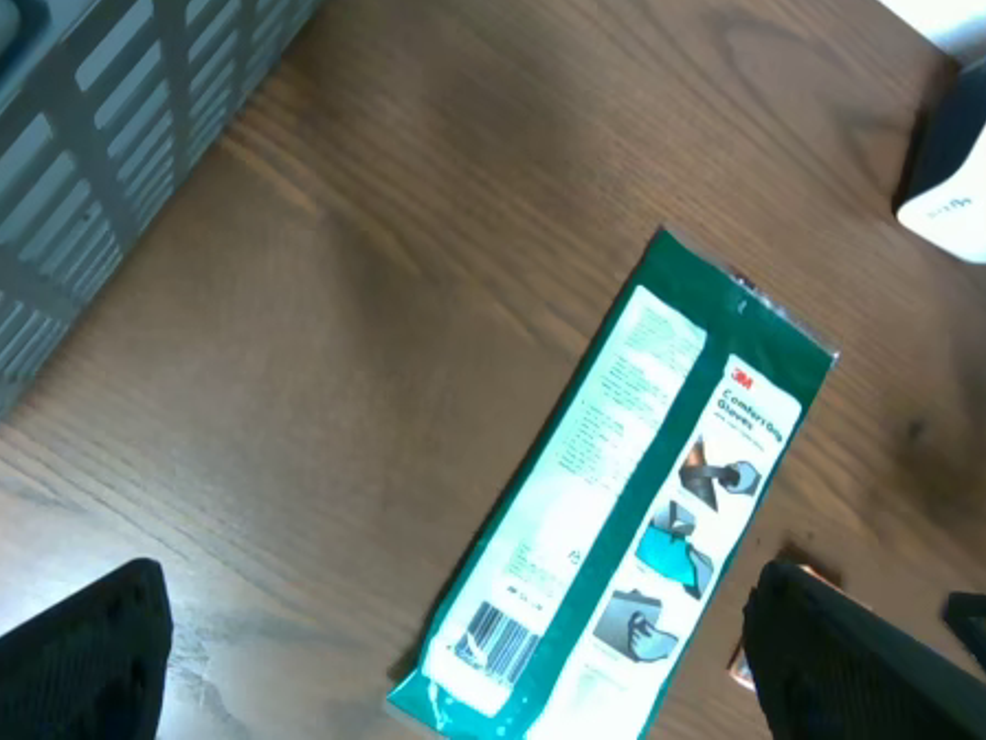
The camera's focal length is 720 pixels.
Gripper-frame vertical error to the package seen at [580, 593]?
down by 209 millimeters
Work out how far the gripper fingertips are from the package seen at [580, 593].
302 millimeters
